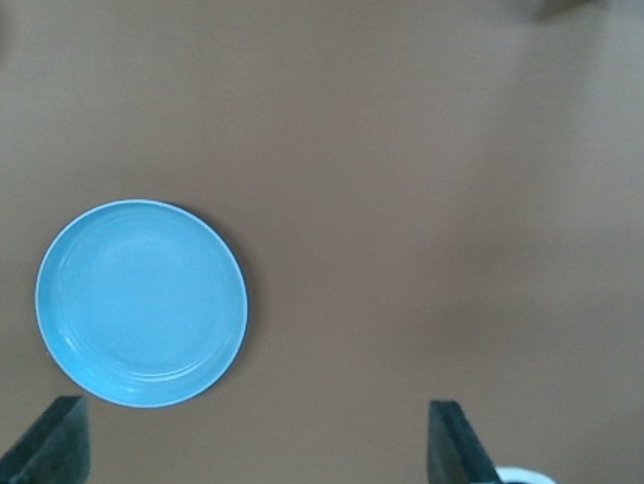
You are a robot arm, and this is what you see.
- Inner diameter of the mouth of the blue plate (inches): 7 inches
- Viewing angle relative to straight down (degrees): 10°
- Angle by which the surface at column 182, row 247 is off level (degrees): 6°
